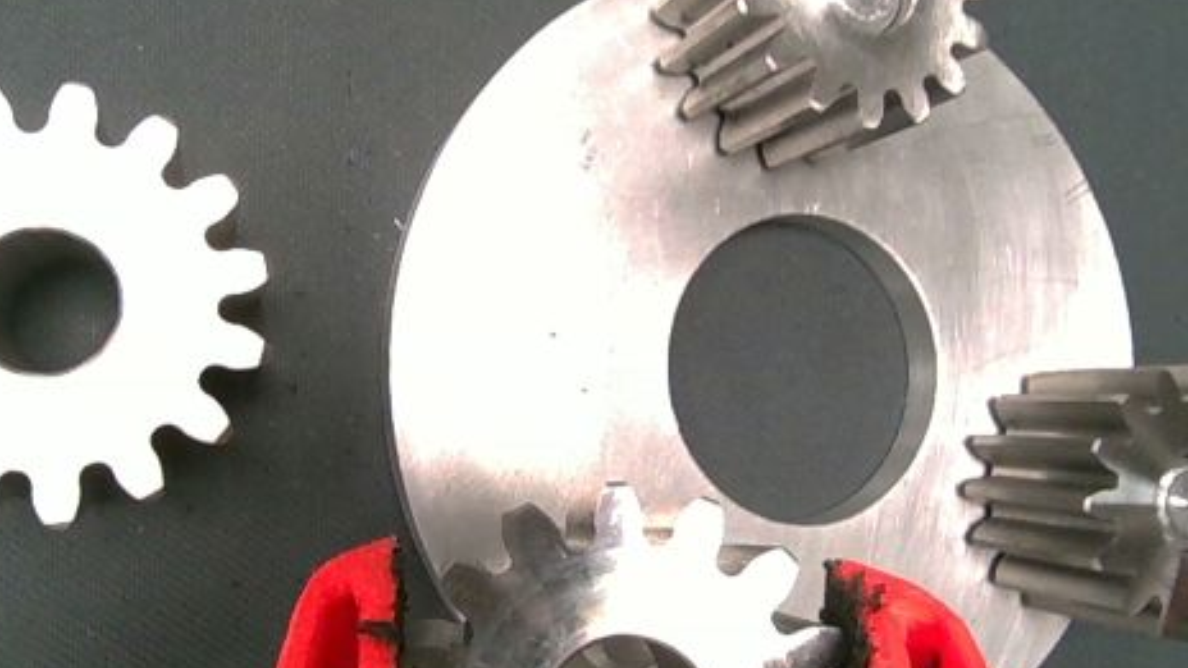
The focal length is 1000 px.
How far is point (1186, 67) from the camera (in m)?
0.206
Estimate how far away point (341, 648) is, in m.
0.084
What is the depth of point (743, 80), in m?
0.144
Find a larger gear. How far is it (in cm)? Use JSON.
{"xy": [14, 185], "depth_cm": 11.3}
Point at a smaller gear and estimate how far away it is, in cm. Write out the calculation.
Pixel: (1127, 523)
Edge pixels: (1129, 369), (1129, 625)
Apparent size = 625 - 369 = 256 px
Actual size ≈ 3.9 cm
Distance = focal length · actual size / apparent size = 1000 · 3.9 / 256 = 15.2 cm
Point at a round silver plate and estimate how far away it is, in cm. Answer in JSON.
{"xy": [572, 211], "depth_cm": 15.5}
